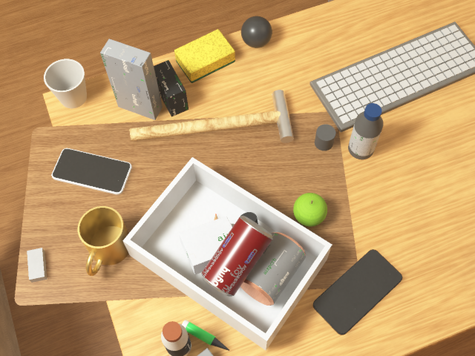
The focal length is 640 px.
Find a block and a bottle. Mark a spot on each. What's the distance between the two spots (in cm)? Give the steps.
Block: at (36, 265), depth: about 114.7 cm
Bottle: at (366, 132), depth: about 116.5 cm
Gap in the image plane: about 64.2 cm
Depth gap = 116.5 - 114.7 = 1.8 cm
Straight-line distance = sqrt(gap in the image plane^2 + depth gap^2) = sqrt(64.2^2 + 1.8^2) = 64.2 cm
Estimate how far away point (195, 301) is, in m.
1.130
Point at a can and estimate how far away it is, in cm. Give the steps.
Position in the image: (237, 256)
Opposite edges: (214, 288), (258, 224)
Span in pixels = sqrt((258 - 214)^2 + (288 - 224)^2) = 78 px
True span: about 12.4 cm
Depth = focal length * true span / span in pixels = 640 * 12.4 / 78 = 101.7 cm
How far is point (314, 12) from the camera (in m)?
1.421
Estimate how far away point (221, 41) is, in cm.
134.1
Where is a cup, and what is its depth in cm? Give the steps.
Position in the image: (65, 80)
Opposite edges: (53, 63), (85, 100)
Span in pixels = sqrt((85 - 53)^2 + (100 - 63)^2) = 49 px
True span: about 9.5 cm
Depth = focal length * true span / span in pixels = 640 * 9.5 / 49 = 124.1 cm
